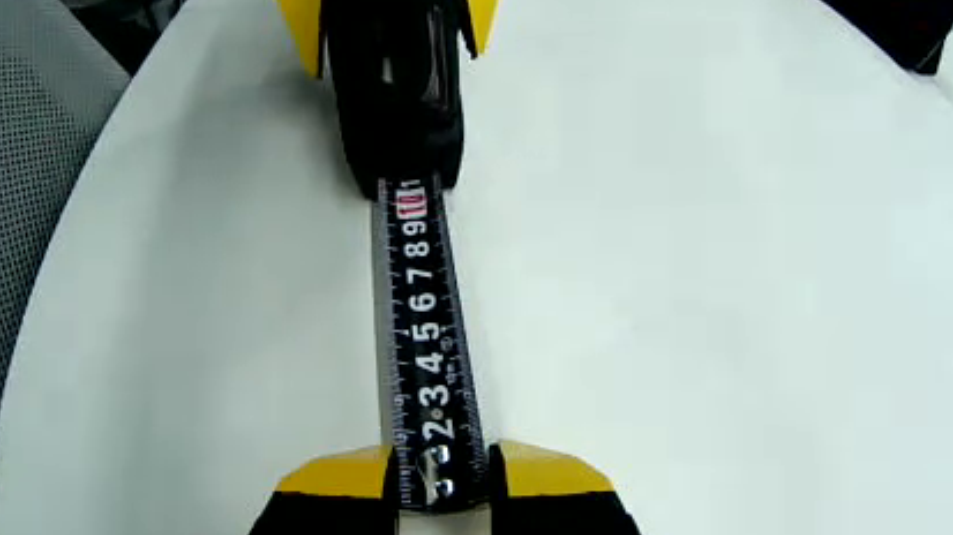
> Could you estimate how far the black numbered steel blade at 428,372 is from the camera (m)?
0.134 metres
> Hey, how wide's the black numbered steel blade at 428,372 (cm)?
2.3 centimetres
